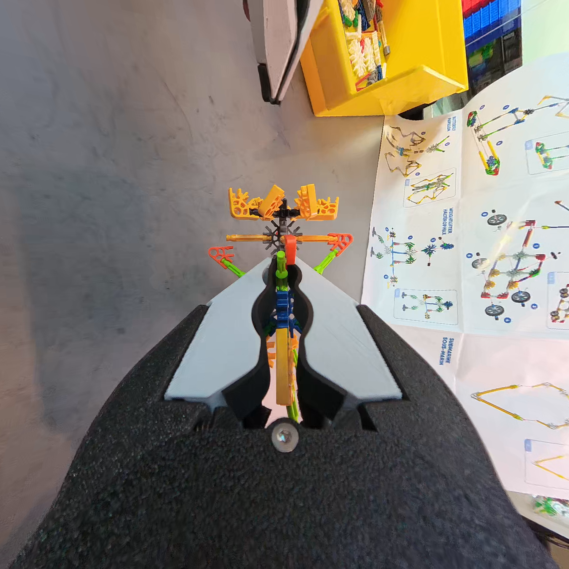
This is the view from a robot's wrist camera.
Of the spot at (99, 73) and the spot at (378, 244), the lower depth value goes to the spot at (99, 73).
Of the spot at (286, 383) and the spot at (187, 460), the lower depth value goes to the spot at (187, 460).
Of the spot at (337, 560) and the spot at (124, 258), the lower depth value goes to the spot at (337, 560).
